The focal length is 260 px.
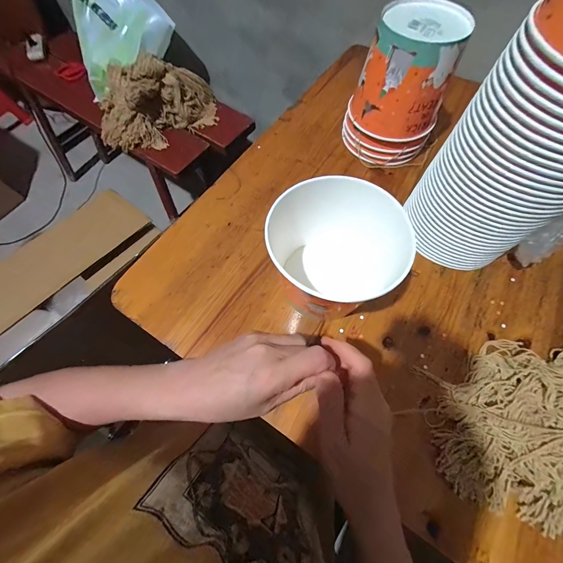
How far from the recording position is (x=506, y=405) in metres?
0.299

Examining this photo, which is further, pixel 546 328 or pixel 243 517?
pixel 546 328

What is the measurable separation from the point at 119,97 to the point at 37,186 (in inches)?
40.16

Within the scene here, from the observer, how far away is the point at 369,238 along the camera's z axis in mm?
337

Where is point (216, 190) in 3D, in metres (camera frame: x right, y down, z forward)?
(-0.121, -0.168, 0.483)

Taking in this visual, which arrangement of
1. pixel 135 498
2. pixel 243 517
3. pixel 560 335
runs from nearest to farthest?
1. pixel 135 498
2. pixel 243 517
3. pixel 560 335

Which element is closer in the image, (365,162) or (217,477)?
(217,477)

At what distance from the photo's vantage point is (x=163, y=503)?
0.665 ft

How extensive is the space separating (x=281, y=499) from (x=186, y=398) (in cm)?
16.9

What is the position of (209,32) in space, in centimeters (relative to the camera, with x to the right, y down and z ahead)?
(-23.1, -79.5, 82.8)

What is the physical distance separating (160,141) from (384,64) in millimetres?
686

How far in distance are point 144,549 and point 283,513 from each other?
0.144 metres

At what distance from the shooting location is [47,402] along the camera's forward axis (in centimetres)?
24.7

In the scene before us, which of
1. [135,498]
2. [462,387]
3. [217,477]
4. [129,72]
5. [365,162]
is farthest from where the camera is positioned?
[129,72]

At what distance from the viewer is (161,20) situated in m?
0.761

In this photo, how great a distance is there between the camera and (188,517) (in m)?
0.205

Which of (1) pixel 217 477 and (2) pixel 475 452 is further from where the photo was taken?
(2) pixel 475 452

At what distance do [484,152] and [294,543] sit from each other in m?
0.480

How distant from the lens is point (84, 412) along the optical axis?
241mm

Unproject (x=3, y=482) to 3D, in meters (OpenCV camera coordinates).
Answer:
(-0.188, 0.135, 0.175)

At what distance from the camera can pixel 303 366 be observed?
0.663 feet

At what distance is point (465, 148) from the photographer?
1.118 feet

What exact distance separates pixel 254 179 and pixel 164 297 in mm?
268
